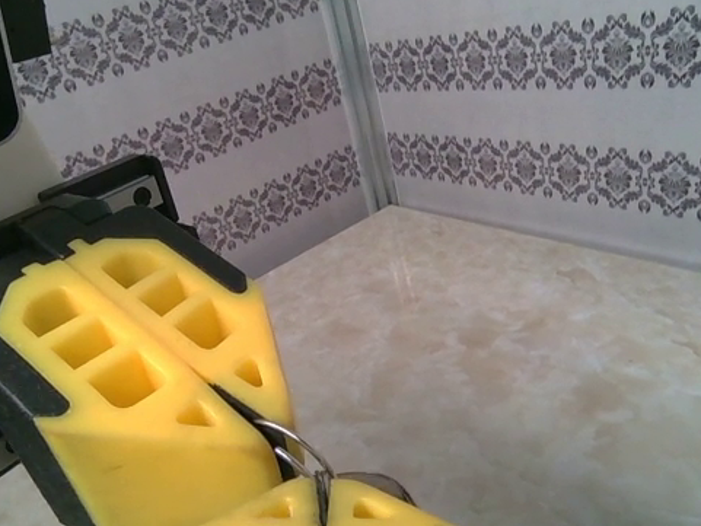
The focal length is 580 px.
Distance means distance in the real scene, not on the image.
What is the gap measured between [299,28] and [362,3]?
0.096m

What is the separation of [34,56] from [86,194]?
0.039 meters

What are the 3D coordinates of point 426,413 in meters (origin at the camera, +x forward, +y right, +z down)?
(0.489, 0.065, 0.129)

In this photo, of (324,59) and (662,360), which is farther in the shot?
(324,59)

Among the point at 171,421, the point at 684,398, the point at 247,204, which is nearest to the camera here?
the point at 171,421

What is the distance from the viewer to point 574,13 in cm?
60.7

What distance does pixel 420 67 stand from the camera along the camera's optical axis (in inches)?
31.50

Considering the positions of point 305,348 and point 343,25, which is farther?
point 343,25

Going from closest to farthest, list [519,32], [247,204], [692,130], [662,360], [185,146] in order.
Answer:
[662,360], [692,130], [519,32], [185,146], [247,204]

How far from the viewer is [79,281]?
0.114m

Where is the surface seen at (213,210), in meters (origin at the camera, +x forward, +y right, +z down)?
(0.803, -0.193, -0.073)

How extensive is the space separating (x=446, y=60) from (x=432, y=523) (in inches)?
29.72

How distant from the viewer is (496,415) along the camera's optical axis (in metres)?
0.467

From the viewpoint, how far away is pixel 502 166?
2.517ft

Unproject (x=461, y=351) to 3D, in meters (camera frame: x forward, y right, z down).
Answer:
(0.552, 0.106, 0.086)

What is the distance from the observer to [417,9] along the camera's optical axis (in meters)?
0.761

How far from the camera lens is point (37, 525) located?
1.538 ft

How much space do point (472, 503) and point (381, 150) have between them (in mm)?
637

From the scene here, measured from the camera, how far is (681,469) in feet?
1.263

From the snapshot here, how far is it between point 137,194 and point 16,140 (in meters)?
0.036

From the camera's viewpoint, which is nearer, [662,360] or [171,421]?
[171,421]

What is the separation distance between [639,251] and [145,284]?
656mm

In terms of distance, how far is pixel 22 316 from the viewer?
0.345ft
